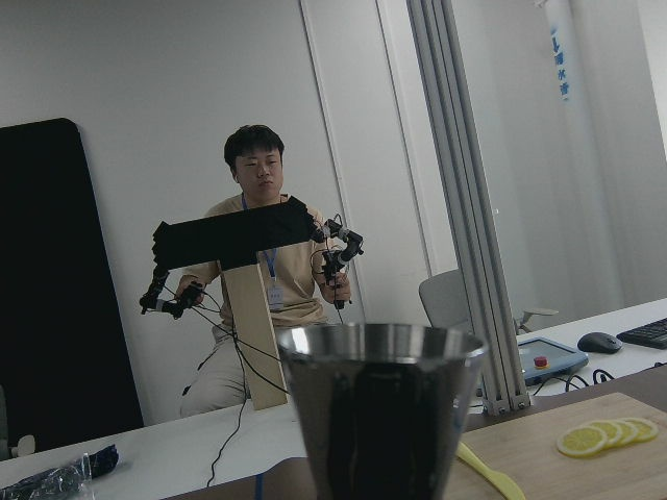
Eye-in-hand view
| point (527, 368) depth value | 1.133 m |
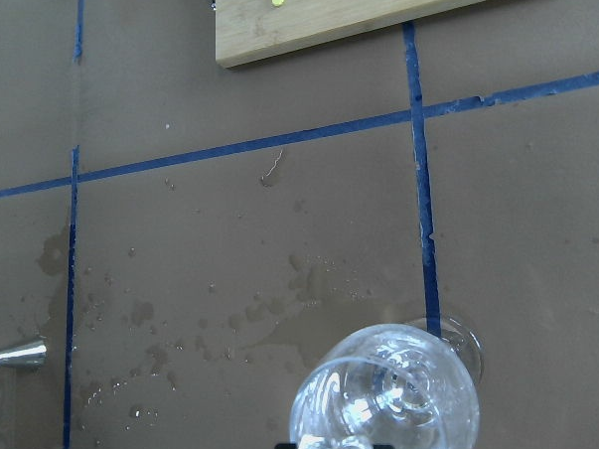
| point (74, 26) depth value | 0.578 m |
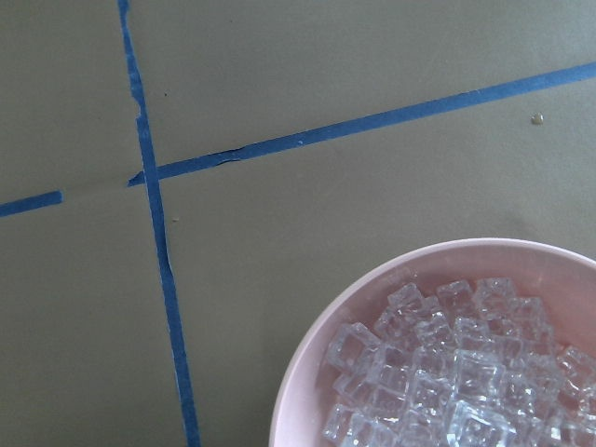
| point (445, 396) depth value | 0.241 m |
